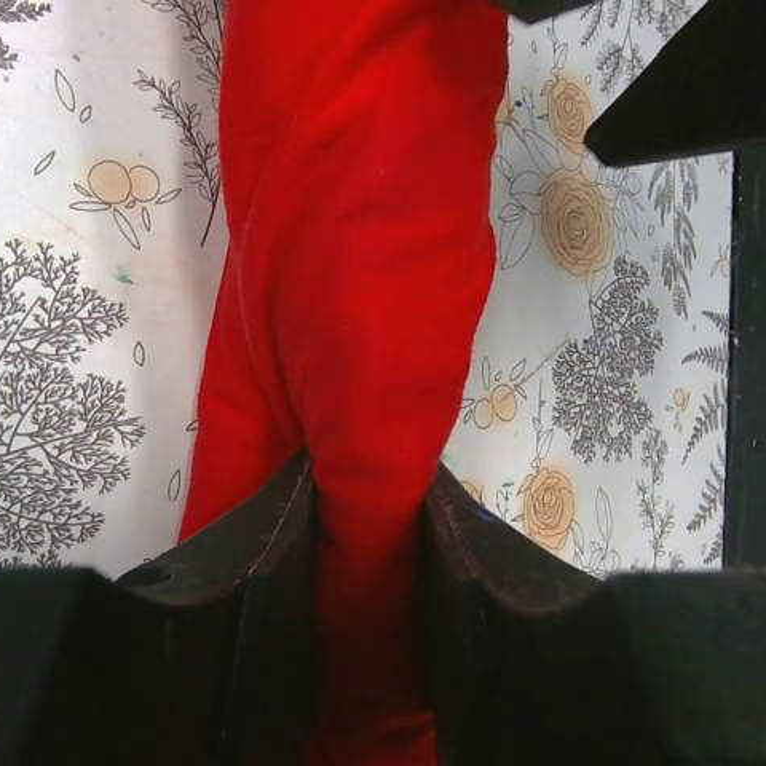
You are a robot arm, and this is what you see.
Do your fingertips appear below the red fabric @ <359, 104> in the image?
yes

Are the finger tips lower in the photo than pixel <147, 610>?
no

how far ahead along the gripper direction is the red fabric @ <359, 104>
0.021 metres

